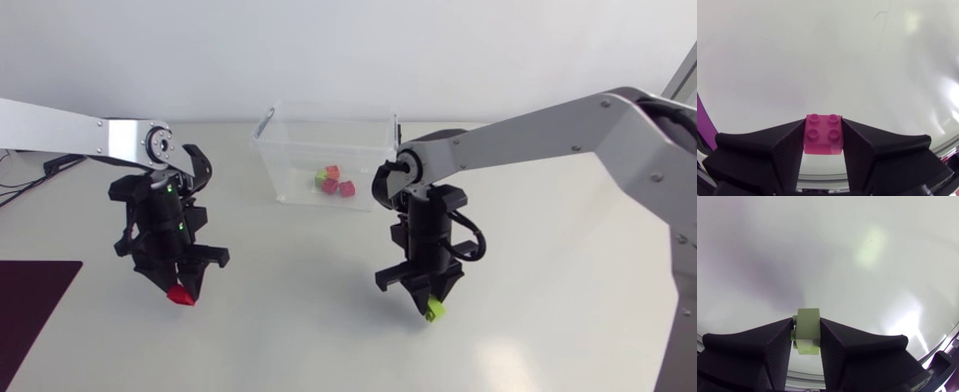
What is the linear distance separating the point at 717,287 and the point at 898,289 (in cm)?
23.0

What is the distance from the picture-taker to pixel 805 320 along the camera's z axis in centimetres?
9.7

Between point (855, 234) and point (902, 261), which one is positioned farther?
point (902, 261)

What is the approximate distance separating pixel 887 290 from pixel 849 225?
9.1 cm

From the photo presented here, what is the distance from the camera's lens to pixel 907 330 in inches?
8.21

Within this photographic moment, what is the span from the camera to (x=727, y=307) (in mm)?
125

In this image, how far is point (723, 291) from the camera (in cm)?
11.2

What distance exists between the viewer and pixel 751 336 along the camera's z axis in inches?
1.83

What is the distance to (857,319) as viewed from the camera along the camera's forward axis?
162 millimetres

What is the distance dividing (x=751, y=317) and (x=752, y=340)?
11.9cm

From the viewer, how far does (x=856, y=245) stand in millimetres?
109

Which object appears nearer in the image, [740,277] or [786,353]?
[786,353]

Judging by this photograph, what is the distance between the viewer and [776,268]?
4.31 inches

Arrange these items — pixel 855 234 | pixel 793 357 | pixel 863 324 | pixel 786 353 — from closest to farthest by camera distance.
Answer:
pixel 786 353 → pixel 855 234 → pixel 863 324 → pixel 793 357

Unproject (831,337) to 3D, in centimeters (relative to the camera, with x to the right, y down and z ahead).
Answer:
(0.2, 2.4, 6.5)

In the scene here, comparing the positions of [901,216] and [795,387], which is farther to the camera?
[795,387]

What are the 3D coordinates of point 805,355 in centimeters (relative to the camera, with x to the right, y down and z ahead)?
(-3.6, 11.1, 19.9)

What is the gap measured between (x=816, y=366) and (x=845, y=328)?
0.684 feet

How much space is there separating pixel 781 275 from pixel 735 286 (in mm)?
60

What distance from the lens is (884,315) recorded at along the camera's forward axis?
0.167 m

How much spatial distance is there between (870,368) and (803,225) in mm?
108

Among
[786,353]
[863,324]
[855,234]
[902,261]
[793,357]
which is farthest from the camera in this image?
[793,357]

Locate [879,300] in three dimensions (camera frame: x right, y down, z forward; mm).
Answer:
(67, 9, 150)
